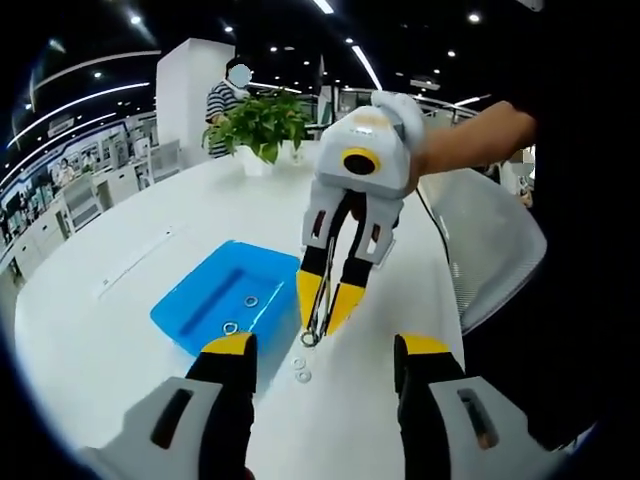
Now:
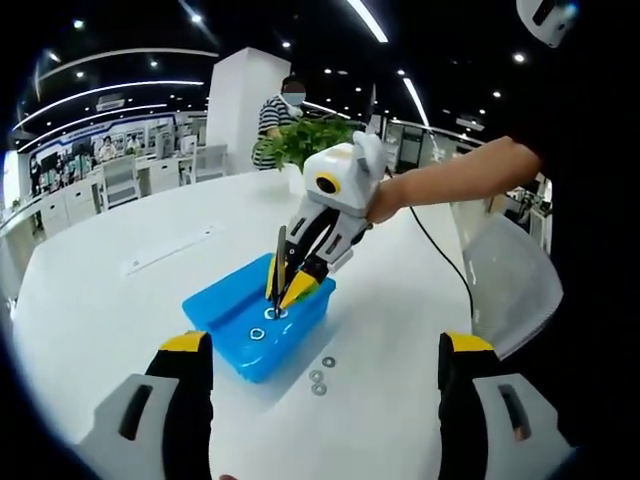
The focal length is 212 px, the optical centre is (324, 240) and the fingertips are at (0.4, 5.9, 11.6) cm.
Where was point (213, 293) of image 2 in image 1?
[179, 294]
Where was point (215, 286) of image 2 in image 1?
[180, 286]
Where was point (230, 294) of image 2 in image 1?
[197, 291]
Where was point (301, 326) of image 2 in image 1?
[273, 312]
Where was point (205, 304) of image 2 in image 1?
[173, 307]
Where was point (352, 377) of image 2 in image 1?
[336, 362]
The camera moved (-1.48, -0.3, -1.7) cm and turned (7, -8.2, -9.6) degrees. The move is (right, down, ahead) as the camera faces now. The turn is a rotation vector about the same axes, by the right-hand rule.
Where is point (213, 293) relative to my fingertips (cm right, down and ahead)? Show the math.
In image 1: (179, 294)
Lens distortion: too large to triangulate
Depth by eye ≈ 23.8 cm
Right of the camera ≈ -14.2 cm
Down from the camera ≈ 6.8 cm
Offset = (right, down, depth) - fingertips = (-14.2, 6.8, 23.8) - (0.4, 5.9, 11.6) = (-14.6, 0.9, 12.2) cm
If I closed now, would that point be between the fingertips? no
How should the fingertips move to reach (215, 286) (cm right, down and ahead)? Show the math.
In image 1: (180, 286)
Lens distortion: too large to triangulate
Depth by eye ≈ 24.0 cm
Right of the camera ≈ -13.9 cm
Down from the camera ≈ 5.9 cm
Offset = (right, down, depth) - fingertips = (-13.9, 5.9, 24.0) - (0.4, 5.9, 11.6) = (-14.3, 0.0, 12.4) cm
If I closed now, would that point be between the fingertips? no
